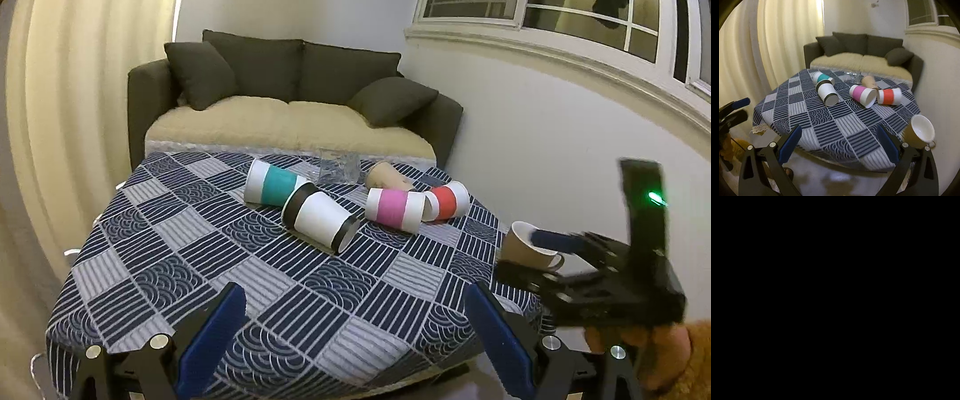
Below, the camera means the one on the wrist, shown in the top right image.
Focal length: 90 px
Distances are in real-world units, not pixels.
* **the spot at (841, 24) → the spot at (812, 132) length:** 160.4 centimeters
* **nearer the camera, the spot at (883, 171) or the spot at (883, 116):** The spot at (883, 171)
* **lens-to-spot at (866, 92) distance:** 30.3 centimeters
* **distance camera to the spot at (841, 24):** 114.2 centimeters
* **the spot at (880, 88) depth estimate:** 44.1 centimeters
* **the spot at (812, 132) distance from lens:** 25.7 centimeters
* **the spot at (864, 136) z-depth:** 24.1 centimeters
